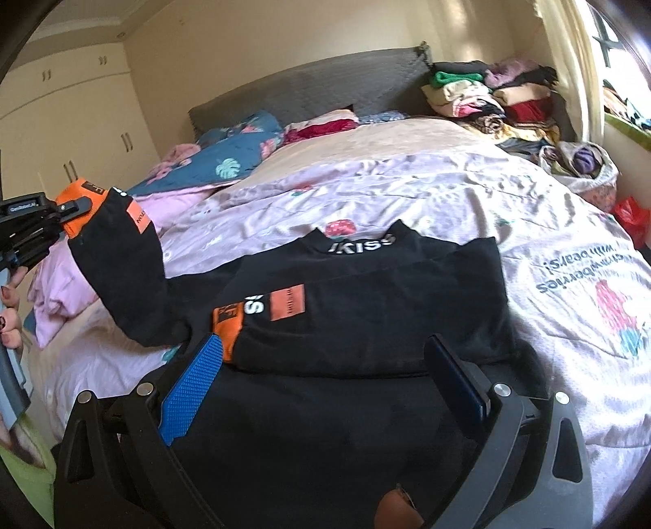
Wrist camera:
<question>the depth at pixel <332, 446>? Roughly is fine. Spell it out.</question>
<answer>one hundred fifty-one millimetres</answer>
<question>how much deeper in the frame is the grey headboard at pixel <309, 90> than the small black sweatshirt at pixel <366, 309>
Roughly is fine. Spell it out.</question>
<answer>one thousand three hundred forty-nine millimetres</answer>
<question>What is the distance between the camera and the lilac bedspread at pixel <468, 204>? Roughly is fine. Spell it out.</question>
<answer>three hundred eighty-eight millimetres</answer>
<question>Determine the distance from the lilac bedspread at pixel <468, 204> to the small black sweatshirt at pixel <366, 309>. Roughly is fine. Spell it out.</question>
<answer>two hundred ninety-eight millimetres</answer>
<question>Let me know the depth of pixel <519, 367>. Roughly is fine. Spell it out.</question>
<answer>one hundred fifty millimetres</answer>
